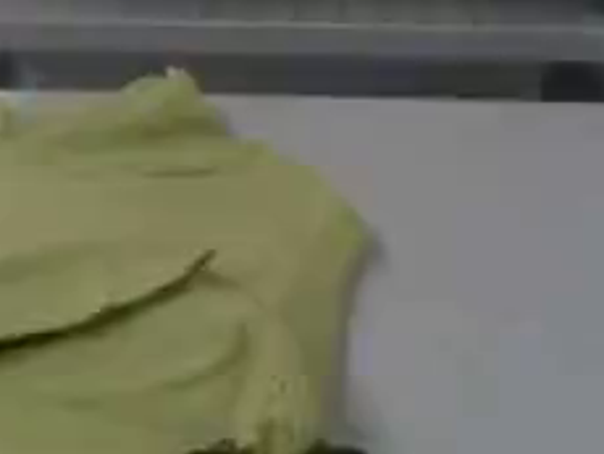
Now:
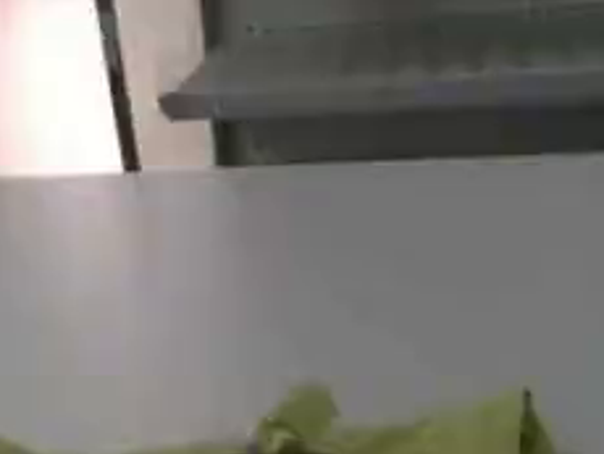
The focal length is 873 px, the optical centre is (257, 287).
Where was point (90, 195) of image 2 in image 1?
out of view
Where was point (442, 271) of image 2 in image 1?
[96, 205]
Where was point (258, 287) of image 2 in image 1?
out of view
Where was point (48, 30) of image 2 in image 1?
out of view
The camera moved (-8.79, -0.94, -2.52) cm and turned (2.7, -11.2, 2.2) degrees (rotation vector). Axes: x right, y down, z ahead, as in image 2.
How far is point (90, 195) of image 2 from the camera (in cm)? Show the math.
Match in image 1: out of view, so can't triangulate
Estimated depth ≈ 60.5 cm
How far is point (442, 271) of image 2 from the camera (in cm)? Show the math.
Match in image 1: (96, 205)
Lens distortion: small
Corrected for the turn = (96, 205) rotated by (-2.7, 11.2, -2.2) degrees = (266, 250)
Disparity in x = 266 - 442 = -176 px
Pixels from centre = 266 - 257 = 9 px
Depth = (focal length × move right - pixels from centre × move ahead) / disparity = (873 × (-8.79) - 9 × (-2.52)) / (-176) = (-7673.67 - (-22.68)) / (-176) = -7650.99 / (-176) = 43.5 cm
